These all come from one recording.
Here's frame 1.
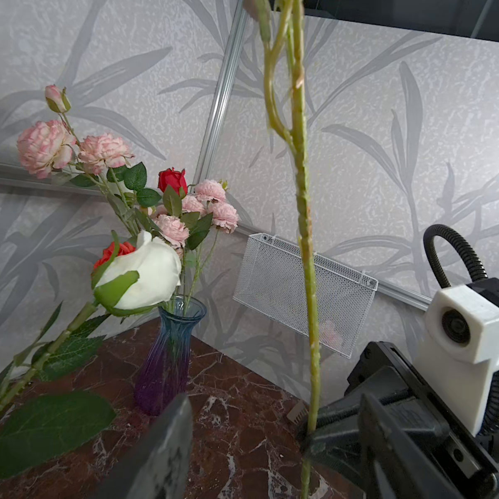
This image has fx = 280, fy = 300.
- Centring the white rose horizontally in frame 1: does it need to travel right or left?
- Right.
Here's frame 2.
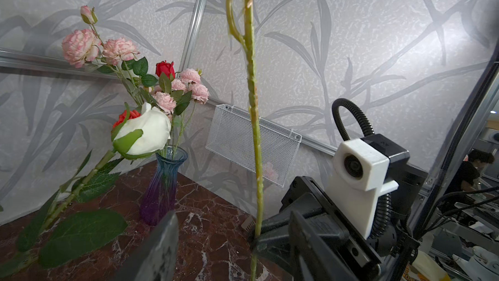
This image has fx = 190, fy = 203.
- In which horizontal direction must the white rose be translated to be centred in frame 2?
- Right.
